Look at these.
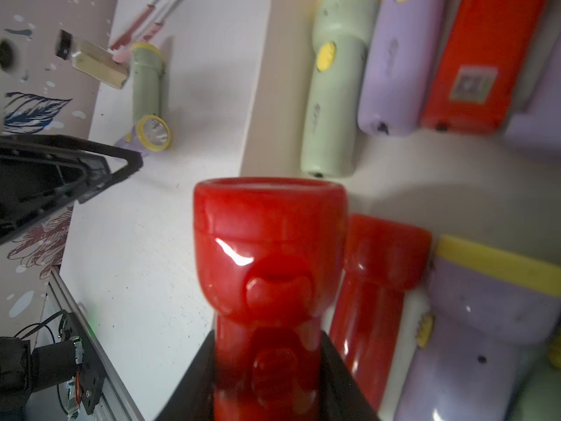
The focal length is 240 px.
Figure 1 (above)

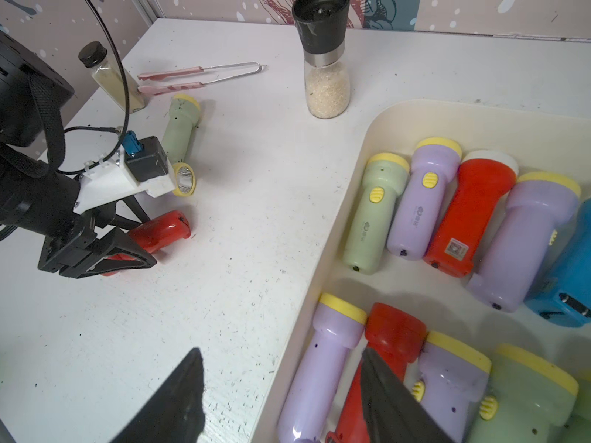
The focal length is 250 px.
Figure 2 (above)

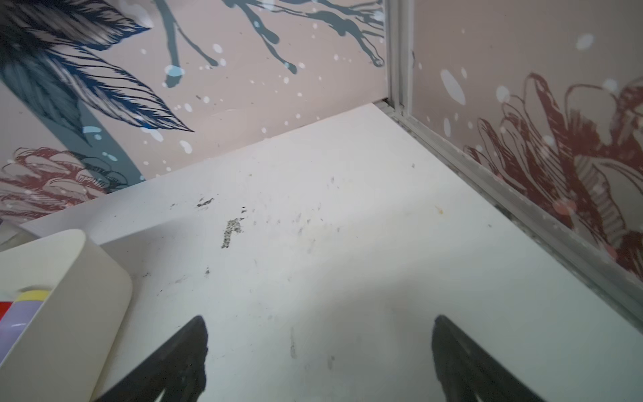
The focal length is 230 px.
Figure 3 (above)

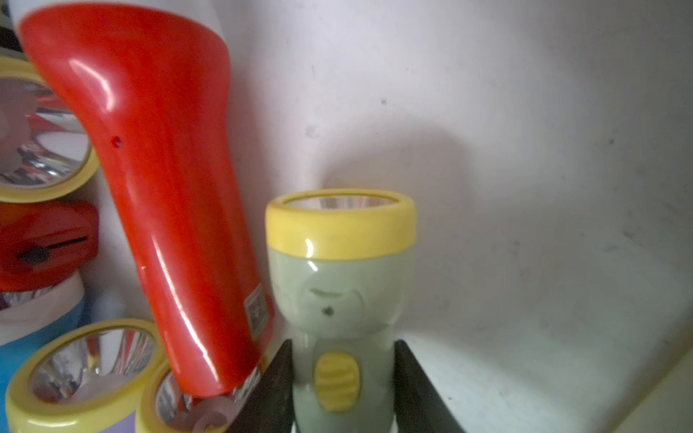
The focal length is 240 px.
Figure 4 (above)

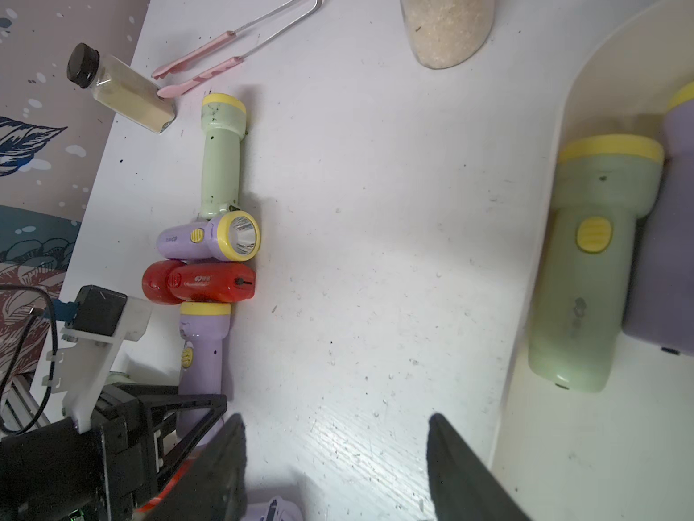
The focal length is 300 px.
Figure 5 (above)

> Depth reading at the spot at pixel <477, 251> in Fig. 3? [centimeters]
19.9
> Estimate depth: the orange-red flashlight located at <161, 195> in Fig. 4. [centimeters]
6.7
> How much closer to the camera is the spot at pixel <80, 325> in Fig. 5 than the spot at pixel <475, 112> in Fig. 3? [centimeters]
10.7
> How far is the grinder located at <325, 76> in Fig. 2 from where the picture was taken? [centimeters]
31.6
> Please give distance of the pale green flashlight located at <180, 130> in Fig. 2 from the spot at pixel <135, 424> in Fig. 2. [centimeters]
38.9
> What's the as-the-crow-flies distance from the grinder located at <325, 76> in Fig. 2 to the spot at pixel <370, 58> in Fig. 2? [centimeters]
13.6
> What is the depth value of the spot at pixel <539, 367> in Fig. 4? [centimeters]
10.1
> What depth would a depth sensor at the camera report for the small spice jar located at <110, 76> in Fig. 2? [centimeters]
40.3
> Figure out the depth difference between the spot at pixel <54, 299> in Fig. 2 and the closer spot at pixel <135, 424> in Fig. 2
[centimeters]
27.8
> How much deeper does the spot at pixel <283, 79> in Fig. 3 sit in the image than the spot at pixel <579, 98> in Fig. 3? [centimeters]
24.7
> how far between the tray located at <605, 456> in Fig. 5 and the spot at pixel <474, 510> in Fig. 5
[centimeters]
15.9
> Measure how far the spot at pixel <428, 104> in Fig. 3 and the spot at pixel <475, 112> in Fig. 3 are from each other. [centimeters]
11.2
